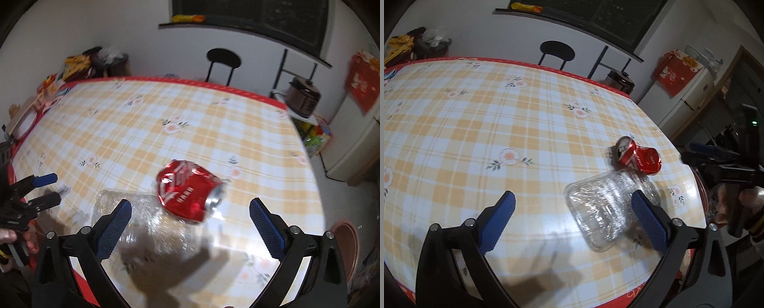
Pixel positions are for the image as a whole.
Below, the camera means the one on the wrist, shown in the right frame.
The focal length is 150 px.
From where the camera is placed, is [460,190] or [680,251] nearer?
[680,251]

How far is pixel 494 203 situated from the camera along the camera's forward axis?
154 mm

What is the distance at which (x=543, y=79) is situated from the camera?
392 millimetres

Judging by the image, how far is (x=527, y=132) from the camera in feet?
0.81

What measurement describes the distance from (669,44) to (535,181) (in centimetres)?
206.0

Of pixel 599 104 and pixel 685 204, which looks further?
pixel 599 104

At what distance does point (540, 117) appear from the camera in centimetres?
28.3

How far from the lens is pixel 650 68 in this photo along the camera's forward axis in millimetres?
1441

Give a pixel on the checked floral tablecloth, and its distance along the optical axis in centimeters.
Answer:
[503,118], 24.2 centimeters

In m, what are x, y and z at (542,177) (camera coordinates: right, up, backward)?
(-0.046, -0.038, -0.206)

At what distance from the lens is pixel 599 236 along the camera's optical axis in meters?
0.17

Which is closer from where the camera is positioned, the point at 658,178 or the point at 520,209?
the point at 520,209

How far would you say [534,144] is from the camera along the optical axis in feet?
0.77

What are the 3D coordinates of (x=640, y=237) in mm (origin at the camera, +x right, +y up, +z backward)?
(114, -147, -202)

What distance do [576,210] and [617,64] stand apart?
160.4 cm

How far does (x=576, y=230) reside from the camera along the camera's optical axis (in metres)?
0.18

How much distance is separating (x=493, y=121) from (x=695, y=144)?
38.9cm

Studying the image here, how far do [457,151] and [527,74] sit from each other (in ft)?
1.05
